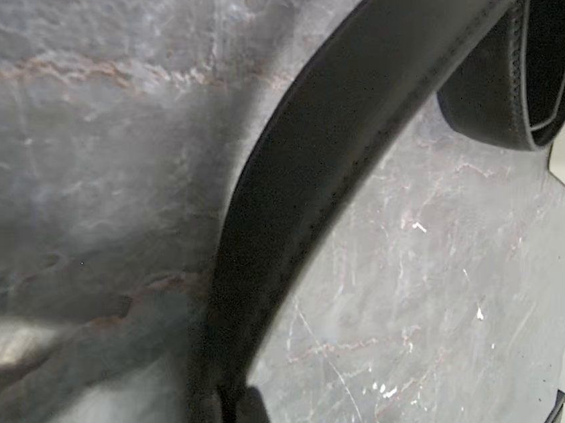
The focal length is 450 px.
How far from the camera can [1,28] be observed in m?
0.067

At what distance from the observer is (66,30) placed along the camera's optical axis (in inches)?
2.98

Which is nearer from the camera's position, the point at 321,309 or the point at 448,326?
the point at 321,309

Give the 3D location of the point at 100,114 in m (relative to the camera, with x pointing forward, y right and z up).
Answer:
(0.085, -0.037, 0.018)

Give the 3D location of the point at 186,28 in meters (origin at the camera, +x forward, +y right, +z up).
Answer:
(0.096, -0.022, 0.039)

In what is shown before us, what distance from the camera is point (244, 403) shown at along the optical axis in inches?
3.47

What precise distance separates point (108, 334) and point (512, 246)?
0.334 meters

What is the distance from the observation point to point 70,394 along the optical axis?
0.313ft

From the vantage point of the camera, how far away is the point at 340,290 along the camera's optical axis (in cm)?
17.6

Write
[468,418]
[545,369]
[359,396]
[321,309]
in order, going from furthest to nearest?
[545,369]
[468,418]
[359,396]
[321,309]

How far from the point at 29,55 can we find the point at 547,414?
72.0 cm

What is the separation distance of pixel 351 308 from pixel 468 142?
12.1 centimetres

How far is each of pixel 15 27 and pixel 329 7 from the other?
9.5 cm

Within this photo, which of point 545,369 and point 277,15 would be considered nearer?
point 277,15

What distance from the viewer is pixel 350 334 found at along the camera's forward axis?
0.190 meters

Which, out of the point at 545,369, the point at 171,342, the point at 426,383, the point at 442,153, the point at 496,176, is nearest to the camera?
the point at 171,342

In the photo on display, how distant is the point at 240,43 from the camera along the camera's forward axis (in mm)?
110

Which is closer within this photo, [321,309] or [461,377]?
[321,309]

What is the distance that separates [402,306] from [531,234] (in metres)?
0.229

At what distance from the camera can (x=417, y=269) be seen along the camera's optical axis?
0.230 m

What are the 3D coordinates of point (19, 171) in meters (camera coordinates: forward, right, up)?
(0.075, -0.048, 0.007)

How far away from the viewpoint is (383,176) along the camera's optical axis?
0.607 ft

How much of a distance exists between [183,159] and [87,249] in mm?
29
